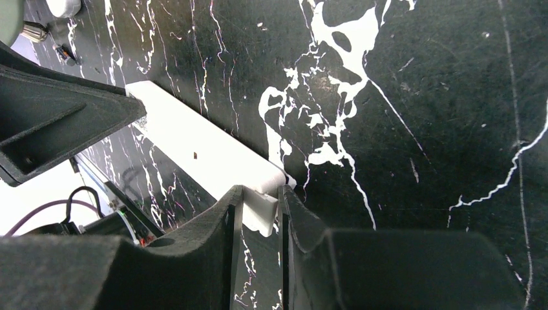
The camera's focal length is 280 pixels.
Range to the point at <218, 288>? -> The depth is 7.9 centimetres.
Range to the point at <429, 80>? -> The depth is 8.9 centimetres.
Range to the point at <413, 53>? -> The depth is 9.0 centimetres.
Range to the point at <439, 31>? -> The depth is 8.3 centimetres.
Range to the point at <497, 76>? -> The depth is 7.7 centimetres.
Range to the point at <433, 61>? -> The depth is 8.6 centimetres.
